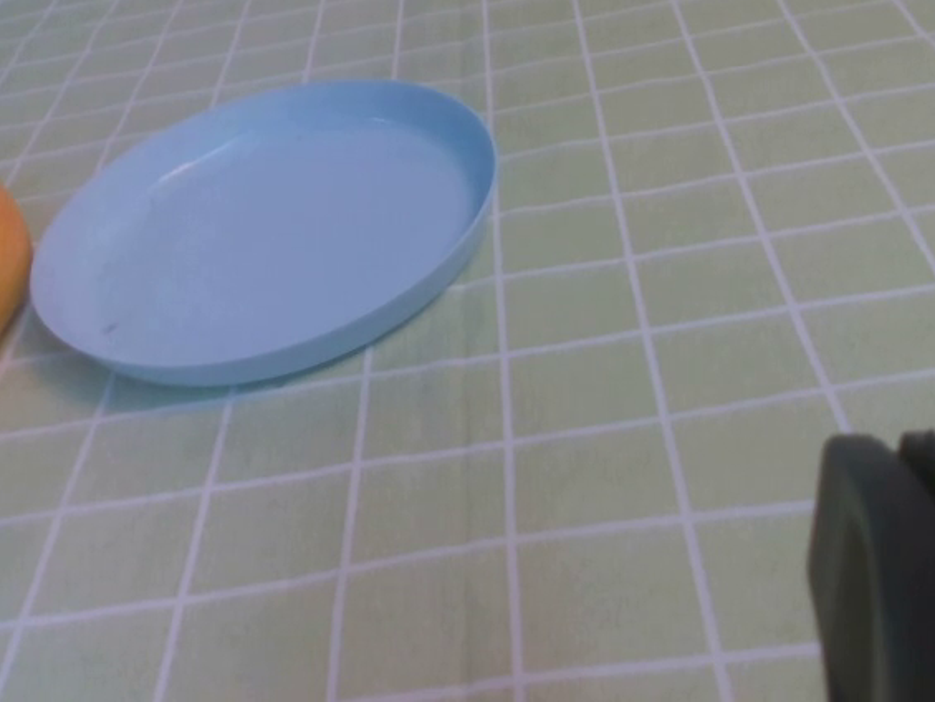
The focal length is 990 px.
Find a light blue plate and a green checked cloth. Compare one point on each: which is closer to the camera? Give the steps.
Light blue plate: at (270, 224), depth ≈ 40.6 cm
Green checked cloth: at (732, 239), depth ≈ 36.1 cm
Depths: 36.1 < 40.6
Answer: green checked cloth
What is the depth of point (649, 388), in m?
0.313
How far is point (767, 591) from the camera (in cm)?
25.6
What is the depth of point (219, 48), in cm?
54.4
